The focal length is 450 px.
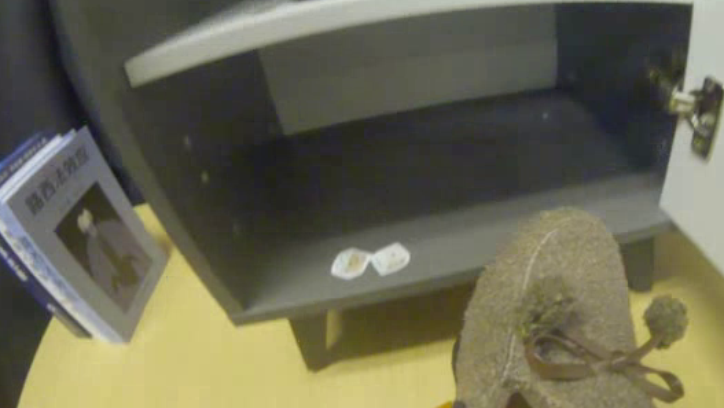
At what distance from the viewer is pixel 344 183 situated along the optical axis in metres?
0.422

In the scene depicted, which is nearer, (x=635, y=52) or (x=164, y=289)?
(x=635, y=52)

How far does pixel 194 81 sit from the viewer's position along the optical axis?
30.7 cm

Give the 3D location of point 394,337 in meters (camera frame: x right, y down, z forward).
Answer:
(0.027, 0.142, 0.404)

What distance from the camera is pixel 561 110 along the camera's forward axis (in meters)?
0.471

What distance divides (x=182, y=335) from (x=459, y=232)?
0.351 meters

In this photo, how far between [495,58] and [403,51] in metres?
0.113

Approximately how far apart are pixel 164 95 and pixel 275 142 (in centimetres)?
25.8

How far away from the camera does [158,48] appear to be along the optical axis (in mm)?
209

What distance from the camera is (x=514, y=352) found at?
11.4 cm

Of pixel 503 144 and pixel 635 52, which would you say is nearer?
pixel 635 52

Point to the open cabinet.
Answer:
(144, 2)

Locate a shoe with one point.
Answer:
(557, 331)

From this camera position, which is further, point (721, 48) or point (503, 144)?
point (503, 144)

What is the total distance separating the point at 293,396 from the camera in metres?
0.373

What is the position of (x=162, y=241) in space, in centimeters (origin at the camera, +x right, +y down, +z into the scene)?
(-31.4, 5.7, 65.1)

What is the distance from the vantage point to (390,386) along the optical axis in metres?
0.358

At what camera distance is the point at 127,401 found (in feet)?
1.316

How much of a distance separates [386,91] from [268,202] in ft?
0.729
